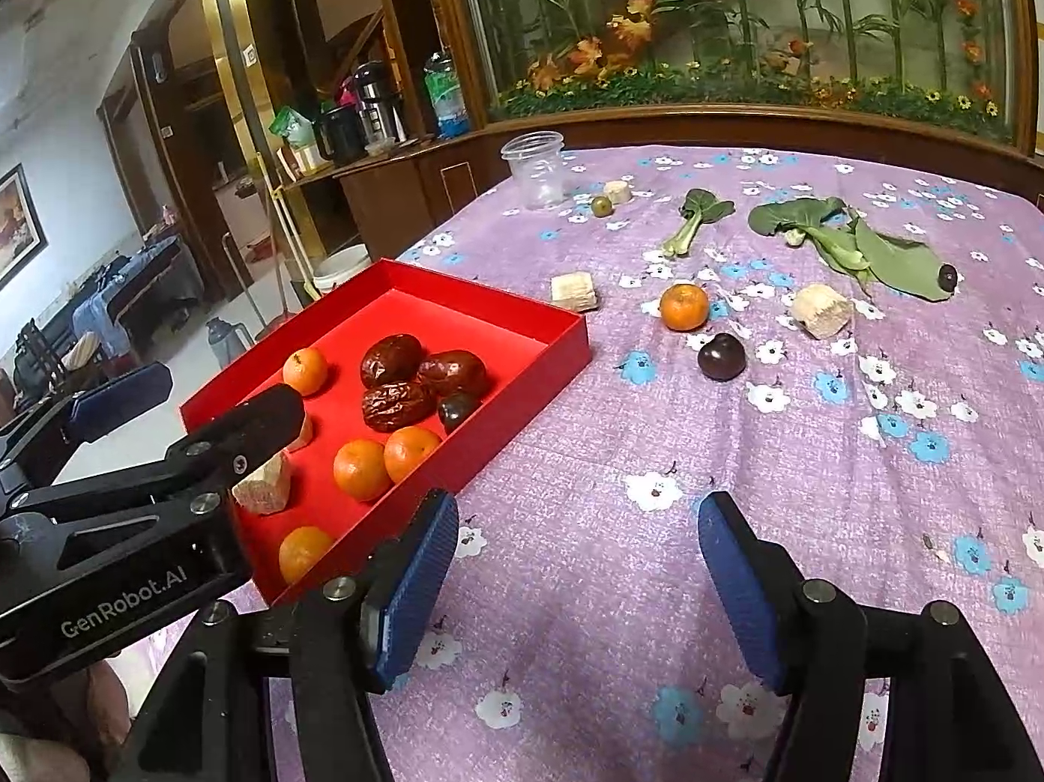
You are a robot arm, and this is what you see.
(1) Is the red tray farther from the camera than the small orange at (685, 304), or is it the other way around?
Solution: The red tray.
